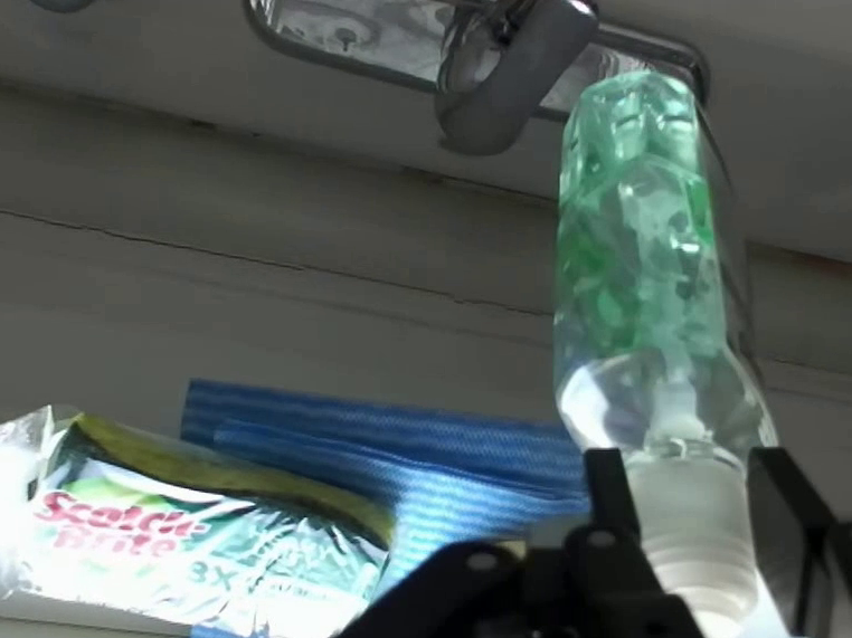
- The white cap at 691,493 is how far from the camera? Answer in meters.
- 0.17 meters.
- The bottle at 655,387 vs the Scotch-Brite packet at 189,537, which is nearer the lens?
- The bottle.
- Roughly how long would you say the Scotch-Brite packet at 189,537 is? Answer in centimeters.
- 12 centimeters.
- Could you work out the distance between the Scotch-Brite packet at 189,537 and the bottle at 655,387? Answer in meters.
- 0.19 meters.
